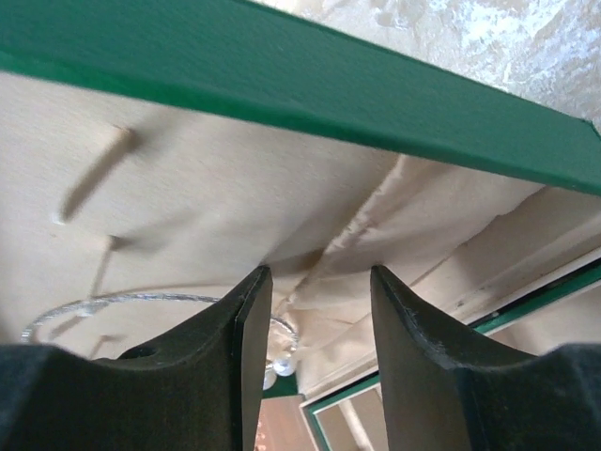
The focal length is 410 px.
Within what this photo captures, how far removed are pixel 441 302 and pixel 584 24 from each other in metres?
0.119

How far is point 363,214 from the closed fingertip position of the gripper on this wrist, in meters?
0.041

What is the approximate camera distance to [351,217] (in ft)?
0.389

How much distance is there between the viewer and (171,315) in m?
0.154

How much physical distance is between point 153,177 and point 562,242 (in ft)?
0.372

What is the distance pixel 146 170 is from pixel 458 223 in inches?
3.66

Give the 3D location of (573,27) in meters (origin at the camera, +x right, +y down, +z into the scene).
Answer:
(0.106, -0.077, 0.152)

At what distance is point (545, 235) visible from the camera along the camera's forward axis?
0.389 feet

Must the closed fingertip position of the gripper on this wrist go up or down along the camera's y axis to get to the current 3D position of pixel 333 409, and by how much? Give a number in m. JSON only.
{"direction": "down", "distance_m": 0.100}

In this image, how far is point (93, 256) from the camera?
11.5 cm

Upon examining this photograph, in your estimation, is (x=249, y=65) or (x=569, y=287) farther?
(x=569, y=287)

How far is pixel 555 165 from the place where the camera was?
90 millimetres

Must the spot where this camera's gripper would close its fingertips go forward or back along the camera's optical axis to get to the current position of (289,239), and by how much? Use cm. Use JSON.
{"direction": "back", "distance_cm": 2.5}

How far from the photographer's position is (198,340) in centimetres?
8.1

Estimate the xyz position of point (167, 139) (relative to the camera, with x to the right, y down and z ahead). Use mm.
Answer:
(-27, -17, 85)

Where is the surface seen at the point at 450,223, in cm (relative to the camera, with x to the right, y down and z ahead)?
(4.8, -0.1, 12.7)

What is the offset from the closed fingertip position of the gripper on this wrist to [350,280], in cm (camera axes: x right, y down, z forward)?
(1.2, 0.3, 0.5)

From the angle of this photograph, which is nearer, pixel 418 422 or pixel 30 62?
pixel 30 62

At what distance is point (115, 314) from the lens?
146 mm

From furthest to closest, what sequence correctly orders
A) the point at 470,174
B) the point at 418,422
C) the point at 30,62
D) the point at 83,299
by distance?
1. the point at 83,299
2. the point at 470,174
3. the point at 418,422
4. the point at 30,62

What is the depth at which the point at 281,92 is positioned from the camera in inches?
2.56

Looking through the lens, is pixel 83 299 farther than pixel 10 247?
Yes

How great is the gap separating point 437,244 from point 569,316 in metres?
0.048

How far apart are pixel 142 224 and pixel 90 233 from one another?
0.013m

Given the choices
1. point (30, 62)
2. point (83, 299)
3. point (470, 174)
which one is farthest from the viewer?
point (83, 299)

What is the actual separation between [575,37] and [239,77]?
155mm

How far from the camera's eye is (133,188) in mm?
95
